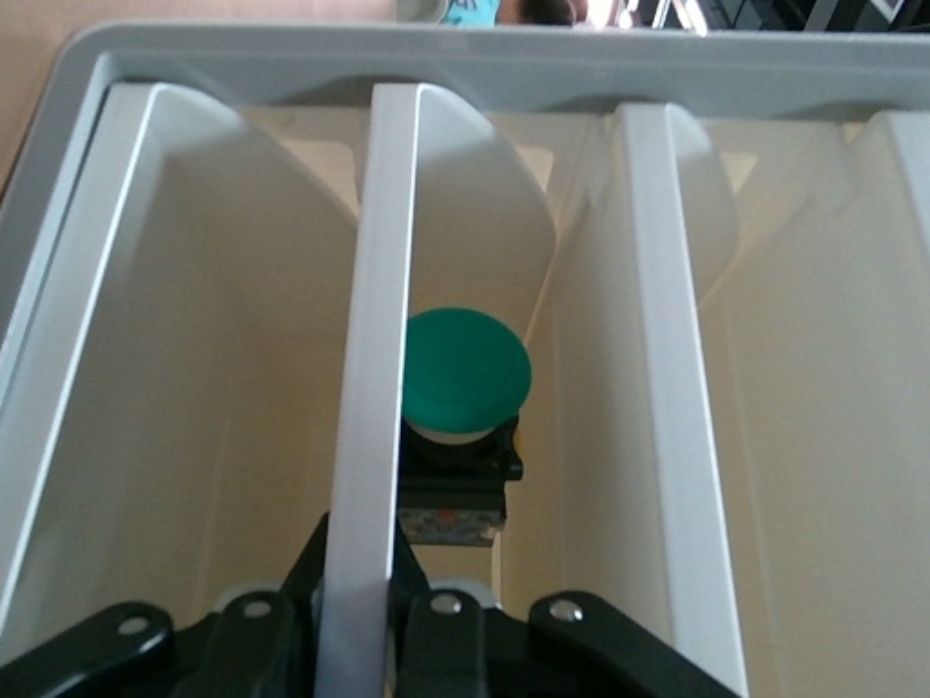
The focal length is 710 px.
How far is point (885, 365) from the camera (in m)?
0.17
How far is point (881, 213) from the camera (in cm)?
18.0
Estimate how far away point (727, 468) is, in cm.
25.1
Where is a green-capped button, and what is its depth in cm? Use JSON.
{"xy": [466, 365], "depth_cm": 18.5}
